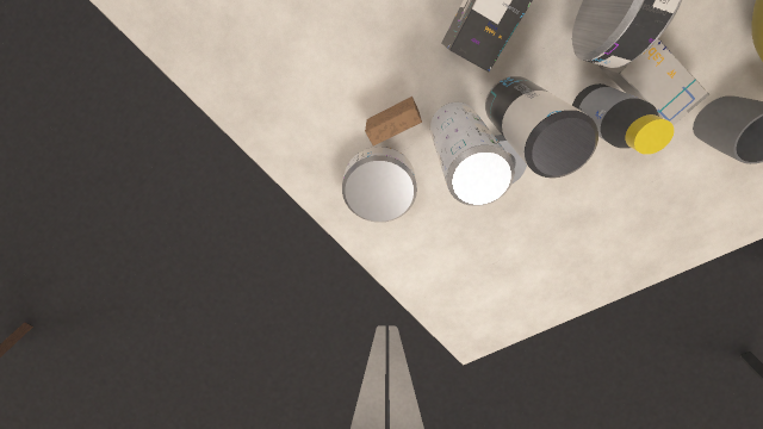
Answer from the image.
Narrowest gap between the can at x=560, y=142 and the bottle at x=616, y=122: 0.040 m
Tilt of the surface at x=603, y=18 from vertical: 0 deg
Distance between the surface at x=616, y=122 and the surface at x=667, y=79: 0.075 m
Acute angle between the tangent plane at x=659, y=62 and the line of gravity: 90 deg
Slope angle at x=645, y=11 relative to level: 2 deg
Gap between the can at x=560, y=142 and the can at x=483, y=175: 0.009 m
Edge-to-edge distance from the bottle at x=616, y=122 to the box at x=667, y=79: 0.006 m
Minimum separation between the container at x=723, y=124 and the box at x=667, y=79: 0.037 m
